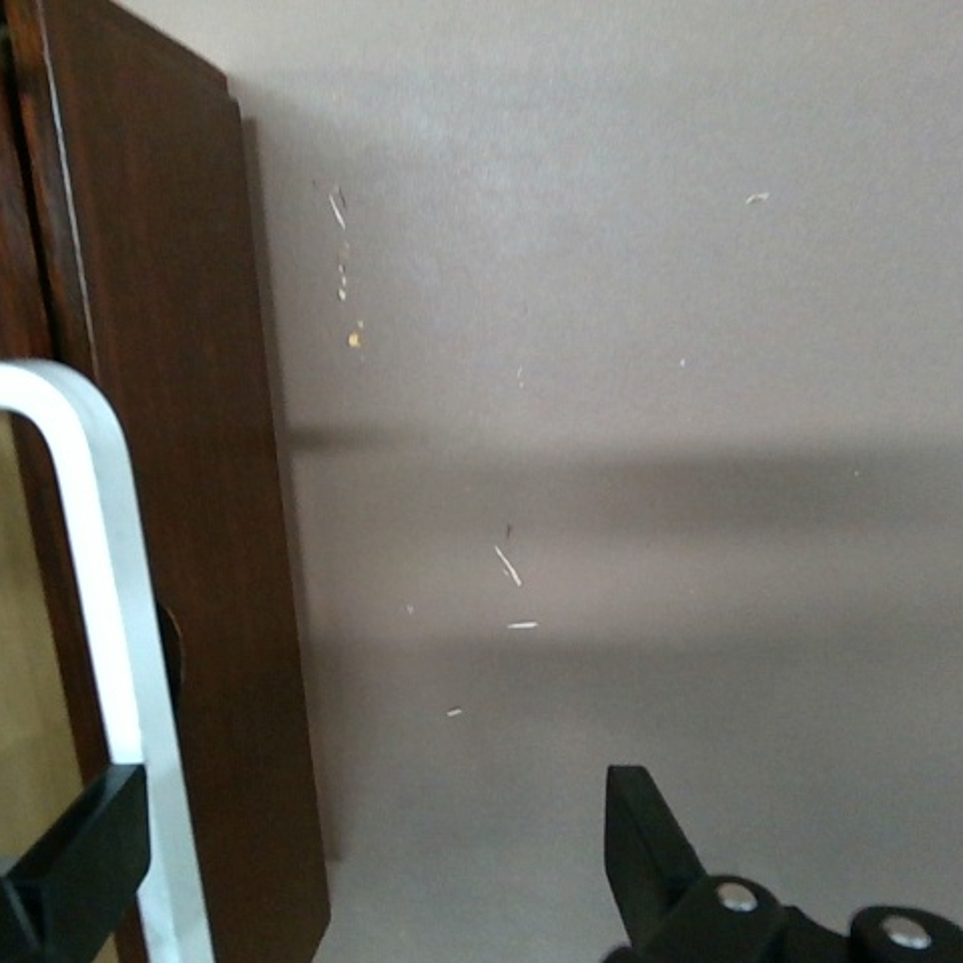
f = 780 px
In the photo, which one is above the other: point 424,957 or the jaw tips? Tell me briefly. The jaw tips appear above point 424,957 in the photo.
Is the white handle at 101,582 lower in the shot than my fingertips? No.
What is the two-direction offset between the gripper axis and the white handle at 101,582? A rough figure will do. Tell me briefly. 5 cm left and 5 cm up.
